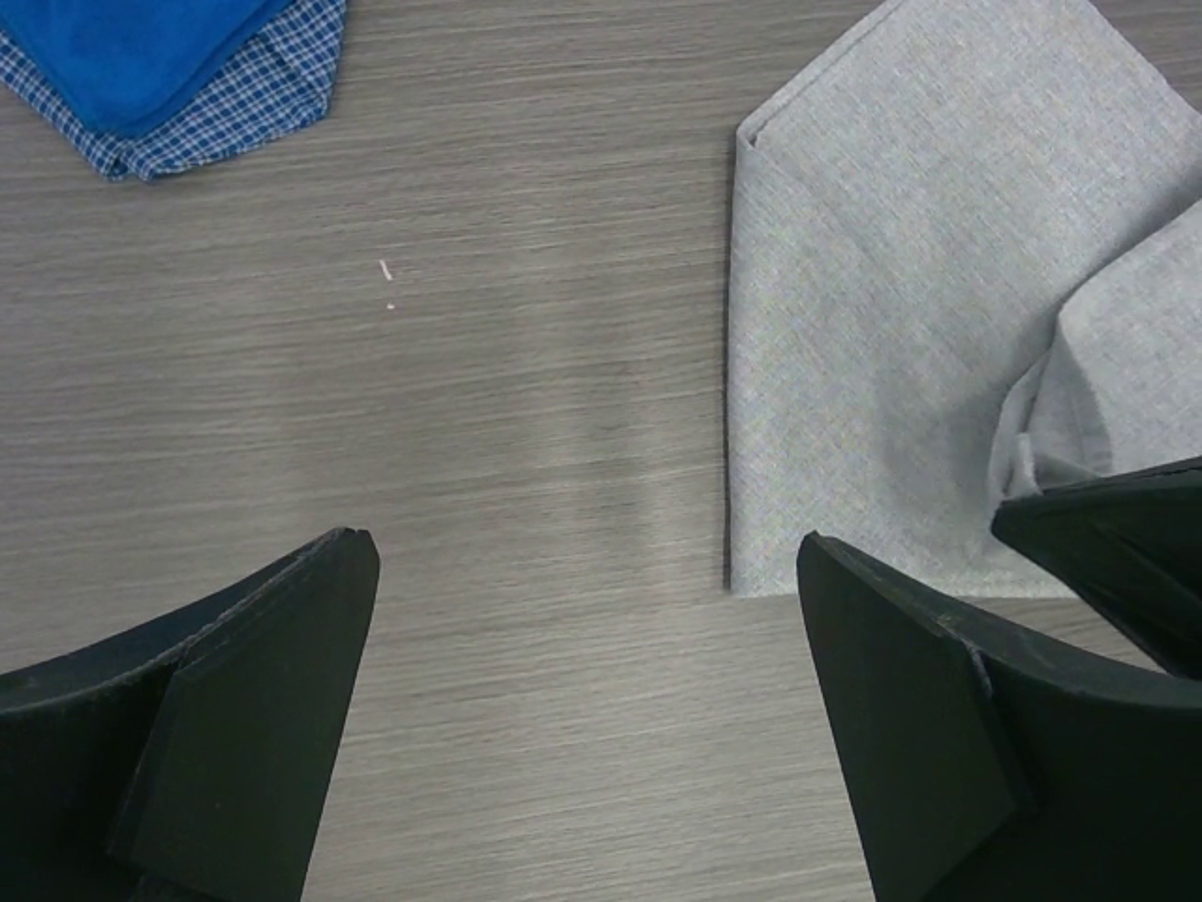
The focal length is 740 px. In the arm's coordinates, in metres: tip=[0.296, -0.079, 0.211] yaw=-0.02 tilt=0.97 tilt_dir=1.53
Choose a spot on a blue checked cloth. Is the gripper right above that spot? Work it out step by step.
Blue checked cloth: at (273, 89)
Spot straight below the gripper: (572, 530)
Error right in the image ≈ -0.140 m
Error up in the image ≈ 0.203 m
Image right, in the arm's axes = (cos(yaw), sin(yaw)) = (cos(-0.02), sin(-0.02)) = (1.000, -0.020)
Image up, in the arm's axes = (-sin(yaw), cos(yaw)) = (0.020, 1.000)
Move = error right × image right + error up × image up = -0.140 × (1.000, -0.020) + 0.203 × (0.020, 1.000) = (-0.136, 0.206) m
Goal = tip + move = (0.296, -0.079) + (-0.136, 0.206) = (0.160, 0.127) m
Distance to move = √((-0.136)² + 0.206²) = 0.247 m
Lined up (within 0.02 m)? 0.247 ≥ 0.02, so no
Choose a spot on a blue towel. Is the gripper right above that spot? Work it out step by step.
Blue towel: at (126, 64)
Spot straight below the gripper: (572, 530)
Error right in the image ≈ -0.194 m
Error up in the image ≈ 0.200 m
Image right, in the arm's axes = (cos(yaw), sin(yaw)) = (cos(-0.02), sin(-0.02)) = (1.000, -0.020)
Image up, in the arm's axes = (-sin(yaw), cos(yaw)) = (0.020, 1.000)
Move = error right × image right + error up × image up = -0.194 × (1.000, -0.020) + 0.200 × (0.020, 1.000) = (-0.190, 0.204) m
Goal = tip + move = (0.296, -0.079) + (-0.190, 0.204) = (0.106, 0.125) m
Distance to move = √((-0.190)² + 0.204²) = 0.279 m
Lined up (within 0.02 m)? 0.279 ≥ 0.02, so no
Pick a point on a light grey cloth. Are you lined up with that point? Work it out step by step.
Light grey cloth: at (973, 151)
Spot straight below the gripper: (572, 530)
Error right in the image ≈ 0.197 m
Error up in the image ≈ 0.188 m
Image right, in the arm's axes = (cos(yaw), sin(yaw)) = (cos(-0.02), sin(-0.02)) = (1.000, -0.020)
Image up, in the arm's axes = (-sin(yaw), cos(yaw)) = (0.020, 1.000)
Move = error right × image right + error up × image up = 0.197 × (1.000, -0.020) + 0.188 × (0.020, 1.000) = (0.201, 0.184) m
Goal = tip + move = (0.296, -0.079) + (0.201, 0.184) = (0.497, 0.105) m
Distance to move = √(0.201² + 0.184²) = 0.273 m
Lined up (within 0.02 m)? 0.273 ≥ 0.02, so no
